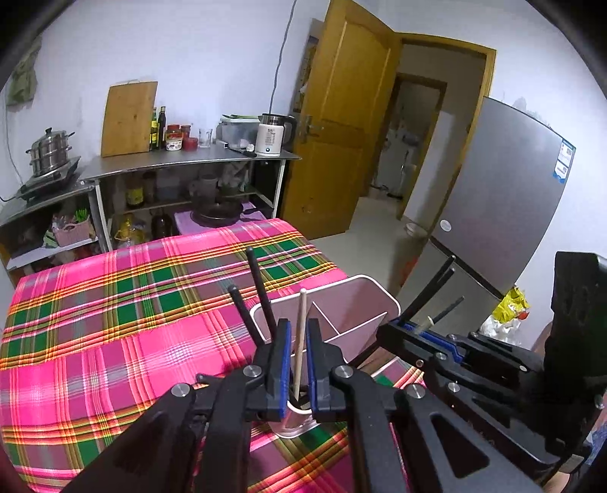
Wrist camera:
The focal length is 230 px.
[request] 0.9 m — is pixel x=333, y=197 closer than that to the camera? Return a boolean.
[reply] False
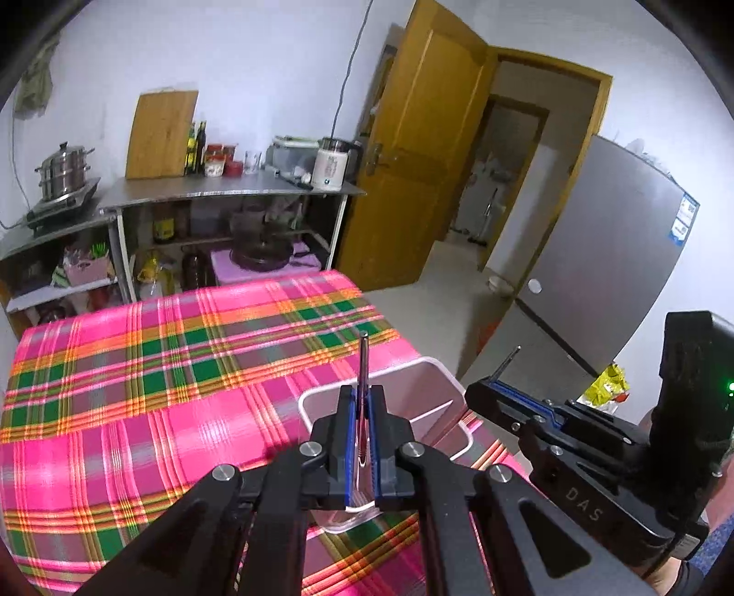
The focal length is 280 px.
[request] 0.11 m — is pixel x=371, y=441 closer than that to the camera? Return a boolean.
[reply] True
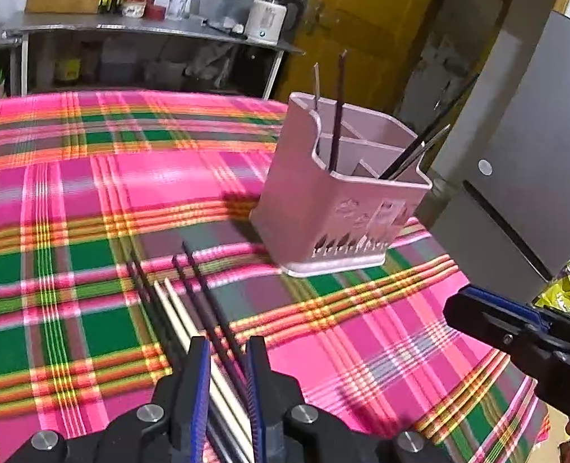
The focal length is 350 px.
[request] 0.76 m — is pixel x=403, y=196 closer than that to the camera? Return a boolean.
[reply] True
